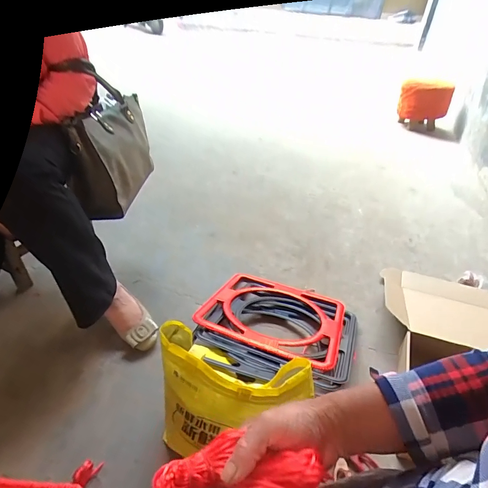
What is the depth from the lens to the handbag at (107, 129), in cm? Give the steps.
Opposite edges: (82, 58), (111, 219)
Real span across the line of sight ≈ 40.5 cm
Span in pixels = √((111 - 82)² + (219 - 58)²) = 164 px
Focal length ≈ 350 px
Depth = focal length × real span / span in pixels = 350 × 40.5 / 164 = 86.4 cm
